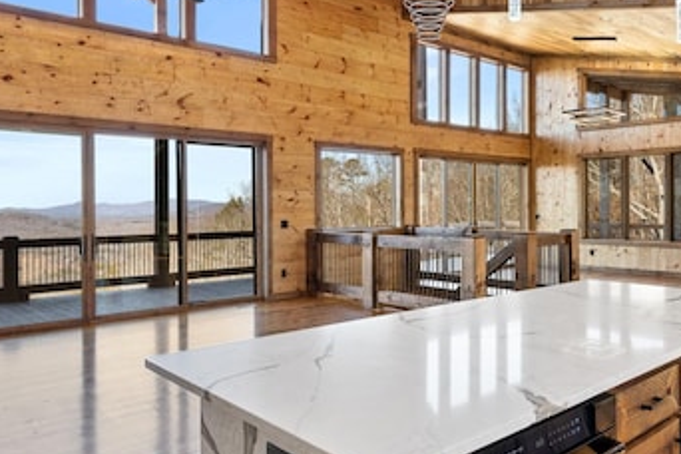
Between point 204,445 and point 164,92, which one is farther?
point 164,92

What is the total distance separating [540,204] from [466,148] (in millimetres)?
2272

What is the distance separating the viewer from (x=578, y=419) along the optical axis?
56.2 inches

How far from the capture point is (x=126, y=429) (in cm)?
363

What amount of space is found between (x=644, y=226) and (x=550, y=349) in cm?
975

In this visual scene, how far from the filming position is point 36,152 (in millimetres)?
6573

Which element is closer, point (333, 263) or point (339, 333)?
point (339, 333)

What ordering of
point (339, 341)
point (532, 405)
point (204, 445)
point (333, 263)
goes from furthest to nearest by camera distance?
point (333, 263), point (339, 341), point (204, 445), point (532, 405)

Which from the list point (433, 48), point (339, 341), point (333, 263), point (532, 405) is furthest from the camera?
point (433, 48)

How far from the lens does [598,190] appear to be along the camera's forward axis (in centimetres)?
1091

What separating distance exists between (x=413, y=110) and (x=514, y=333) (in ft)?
25.8

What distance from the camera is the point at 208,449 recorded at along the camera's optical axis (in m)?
1.59

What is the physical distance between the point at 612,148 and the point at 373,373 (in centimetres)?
1024

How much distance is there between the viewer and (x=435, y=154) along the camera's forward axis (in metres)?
9.91

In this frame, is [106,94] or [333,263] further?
[333,263]

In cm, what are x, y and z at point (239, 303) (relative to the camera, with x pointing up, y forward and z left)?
(-91, 781, 117)

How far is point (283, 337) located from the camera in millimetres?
1969

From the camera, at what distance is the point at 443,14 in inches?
276

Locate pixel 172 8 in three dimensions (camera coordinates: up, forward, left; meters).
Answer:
(2.47, 7.31, 1.86)

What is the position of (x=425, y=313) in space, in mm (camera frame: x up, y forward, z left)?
(-321, 2340, -322)

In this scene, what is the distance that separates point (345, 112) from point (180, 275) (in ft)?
10.2

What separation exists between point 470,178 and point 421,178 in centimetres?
134

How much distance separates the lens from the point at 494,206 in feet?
37.0
